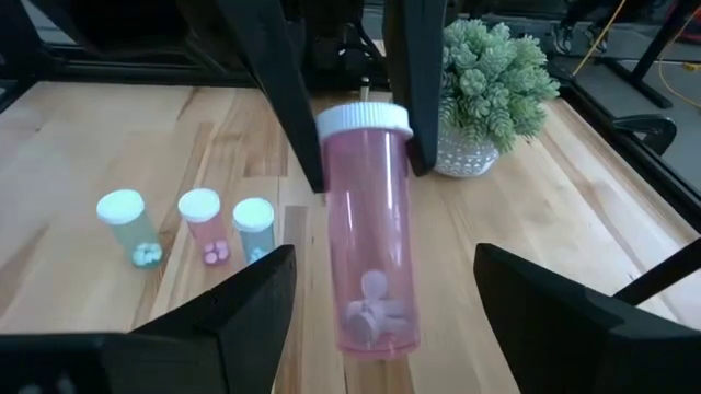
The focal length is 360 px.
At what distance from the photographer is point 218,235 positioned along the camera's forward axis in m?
0.265

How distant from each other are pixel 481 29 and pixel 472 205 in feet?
0.531

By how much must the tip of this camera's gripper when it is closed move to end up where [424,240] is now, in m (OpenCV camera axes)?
(0.048, 0.019, 0.206)

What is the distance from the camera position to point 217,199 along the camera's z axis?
24.7 centimetres

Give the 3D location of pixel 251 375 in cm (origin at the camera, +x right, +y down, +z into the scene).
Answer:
(-2.2, 3.6, 7.2)

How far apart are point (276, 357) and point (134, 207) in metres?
0.199

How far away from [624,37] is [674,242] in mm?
3426

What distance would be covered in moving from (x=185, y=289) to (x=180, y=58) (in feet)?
1.135

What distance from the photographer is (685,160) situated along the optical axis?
196.1cm

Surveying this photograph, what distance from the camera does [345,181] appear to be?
0.349 ft

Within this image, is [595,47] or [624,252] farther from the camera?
[595,47]

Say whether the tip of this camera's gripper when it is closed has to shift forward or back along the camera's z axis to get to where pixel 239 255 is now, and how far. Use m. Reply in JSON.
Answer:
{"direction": "forward", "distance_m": 0.177}

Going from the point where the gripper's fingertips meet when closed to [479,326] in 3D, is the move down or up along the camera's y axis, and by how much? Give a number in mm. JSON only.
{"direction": "down", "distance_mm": 77}

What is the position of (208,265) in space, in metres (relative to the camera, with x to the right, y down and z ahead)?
(-0.116, 0.053, 0.276)

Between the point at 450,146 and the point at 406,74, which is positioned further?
the point at 450,146

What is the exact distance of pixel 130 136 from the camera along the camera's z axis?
378mm

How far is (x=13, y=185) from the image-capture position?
0.314 m

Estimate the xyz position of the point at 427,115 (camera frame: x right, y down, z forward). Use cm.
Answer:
(2.2, -2.6, 11.4)

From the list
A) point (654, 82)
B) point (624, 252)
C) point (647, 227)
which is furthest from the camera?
point (654, 82)

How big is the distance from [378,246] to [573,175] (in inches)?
15.12

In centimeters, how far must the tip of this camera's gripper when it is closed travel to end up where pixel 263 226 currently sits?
15.0

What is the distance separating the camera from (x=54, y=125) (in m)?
0.379

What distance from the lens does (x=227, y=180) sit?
1.131 feet

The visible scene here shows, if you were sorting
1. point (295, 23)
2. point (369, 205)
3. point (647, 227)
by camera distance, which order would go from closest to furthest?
point (369, 205)
point (647, 227)
point (295, 23)

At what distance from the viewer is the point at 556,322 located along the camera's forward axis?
69mm

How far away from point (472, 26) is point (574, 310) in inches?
12.28

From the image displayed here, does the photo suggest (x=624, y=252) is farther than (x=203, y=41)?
Yes
